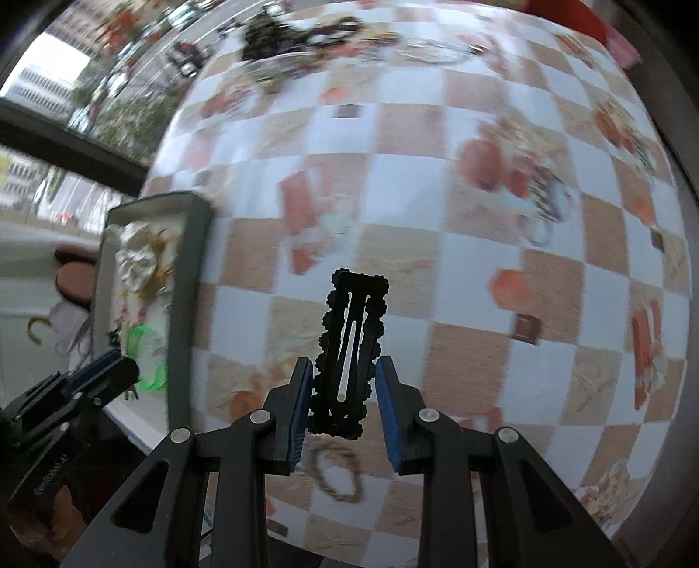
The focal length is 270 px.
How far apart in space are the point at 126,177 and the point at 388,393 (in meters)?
0.86

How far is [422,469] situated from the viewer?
0.07 metres

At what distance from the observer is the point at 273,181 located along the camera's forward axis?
231 millimetres

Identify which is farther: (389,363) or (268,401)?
(389,363)

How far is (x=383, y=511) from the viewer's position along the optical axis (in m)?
0.18

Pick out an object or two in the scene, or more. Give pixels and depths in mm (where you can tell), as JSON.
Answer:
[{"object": "black scalloped snap clip", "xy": [349, 349]}, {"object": "tray", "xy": [181, 306], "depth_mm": 224}, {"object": "loose beige ring", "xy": [338, 473]}]

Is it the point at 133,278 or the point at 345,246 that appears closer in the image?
the point at 345,246

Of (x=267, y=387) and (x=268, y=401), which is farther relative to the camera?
(x=267, y=387)

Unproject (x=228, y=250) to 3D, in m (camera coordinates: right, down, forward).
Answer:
(-0.109, -0.046, 0.238)

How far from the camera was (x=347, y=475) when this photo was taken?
19.0 centimetres

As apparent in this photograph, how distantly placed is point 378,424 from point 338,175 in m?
0.21

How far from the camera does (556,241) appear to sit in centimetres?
16.0

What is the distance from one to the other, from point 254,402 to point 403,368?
13.3 centimetres

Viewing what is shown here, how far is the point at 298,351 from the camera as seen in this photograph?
0.21 m

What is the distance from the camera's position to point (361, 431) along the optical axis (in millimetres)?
117

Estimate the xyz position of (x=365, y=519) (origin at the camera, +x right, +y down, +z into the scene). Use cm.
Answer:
(2.1, 19.9, 18.0)

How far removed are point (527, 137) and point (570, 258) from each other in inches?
4.58

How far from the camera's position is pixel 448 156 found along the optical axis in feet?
0.62
